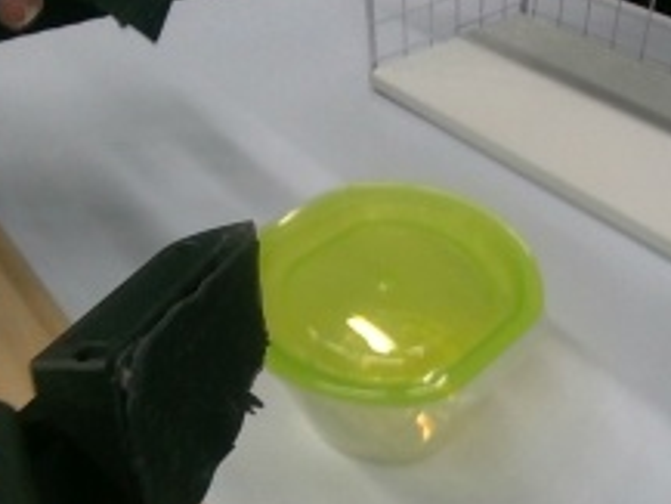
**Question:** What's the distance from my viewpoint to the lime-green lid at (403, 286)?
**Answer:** 25 centimetres

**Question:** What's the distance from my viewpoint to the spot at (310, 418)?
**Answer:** 26 centimetres

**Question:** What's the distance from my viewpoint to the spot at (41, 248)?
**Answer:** 36 centimetres

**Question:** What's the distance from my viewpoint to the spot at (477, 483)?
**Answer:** 24 centimetres

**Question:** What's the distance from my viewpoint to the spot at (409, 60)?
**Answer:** 46 centimetres

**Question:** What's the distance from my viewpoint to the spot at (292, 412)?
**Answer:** 27 centimetres

